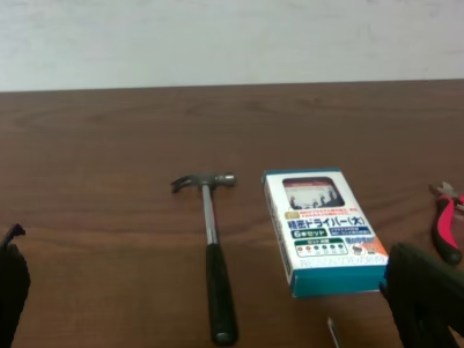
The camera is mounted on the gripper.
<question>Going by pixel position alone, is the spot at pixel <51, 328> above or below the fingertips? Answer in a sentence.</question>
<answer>In the picture, the spot at pixel <51, 328> is below the fingertips.</answer>
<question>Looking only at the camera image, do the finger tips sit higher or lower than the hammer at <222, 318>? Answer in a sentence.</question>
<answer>In the camera image, the finger tips appear higher than the hammer at <222, 318>.</answer>
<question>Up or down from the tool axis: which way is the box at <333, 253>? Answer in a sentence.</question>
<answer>In the gripper's own frame, the vertical direction toward the box at <333, 253> is down.</answer>
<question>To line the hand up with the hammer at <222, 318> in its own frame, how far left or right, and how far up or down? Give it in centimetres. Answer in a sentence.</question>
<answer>To line the gripper up with the hammer at <222, 318> in its own frame, it should move 1.3 centimetres to the right and 14.6 centimetres down.</answer>
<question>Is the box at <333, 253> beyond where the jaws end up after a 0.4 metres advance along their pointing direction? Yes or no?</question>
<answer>no</answer>
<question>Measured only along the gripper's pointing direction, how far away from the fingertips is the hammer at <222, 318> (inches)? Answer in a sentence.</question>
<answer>The remaining forward travel before the fingers are even with the hammer at <222, 318> is 4.3 inches.</answer>
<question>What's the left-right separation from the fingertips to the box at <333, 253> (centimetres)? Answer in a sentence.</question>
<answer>The arm's lateral step to align the jaws with the box at <333, 253> is 9.9 centimetres to the right.</answer>
